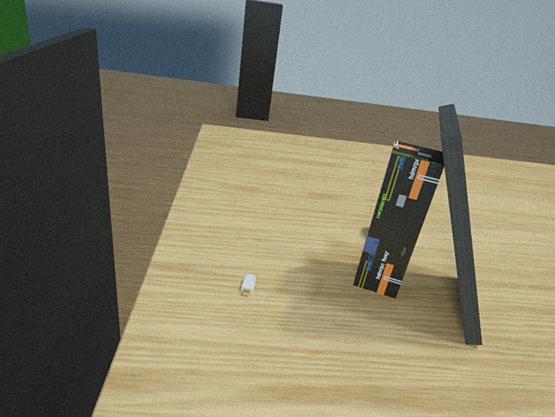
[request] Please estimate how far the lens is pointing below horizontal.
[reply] Roughly 30 deg
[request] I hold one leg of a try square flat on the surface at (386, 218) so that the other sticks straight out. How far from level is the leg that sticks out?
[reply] Roughly 0 deg
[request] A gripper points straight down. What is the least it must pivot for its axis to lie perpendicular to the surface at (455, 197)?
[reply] Roughly 90 deg
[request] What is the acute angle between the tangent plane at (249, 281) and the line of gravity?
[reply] Roughly 90 deg
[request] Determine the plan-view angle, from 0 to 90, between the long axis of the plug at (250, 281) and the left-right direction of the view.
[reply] Roughly 83 deg
